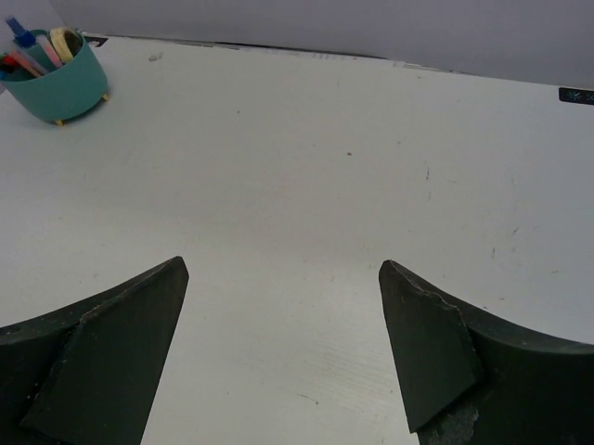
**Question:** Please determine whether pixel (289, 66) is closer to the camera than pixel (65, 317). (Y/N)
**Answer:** N

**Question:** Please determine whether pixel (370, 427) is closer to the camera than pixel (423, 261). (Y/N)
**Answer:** Y

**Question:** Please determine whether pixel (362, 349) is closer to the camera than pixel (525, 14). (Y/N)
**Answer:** Y

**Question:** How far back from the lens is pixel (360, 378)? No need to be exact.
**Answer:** Estimated at 36 cm.

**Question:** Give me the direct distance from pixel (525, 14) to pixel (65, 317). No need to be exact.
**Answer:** Somewhere around 68 cm.

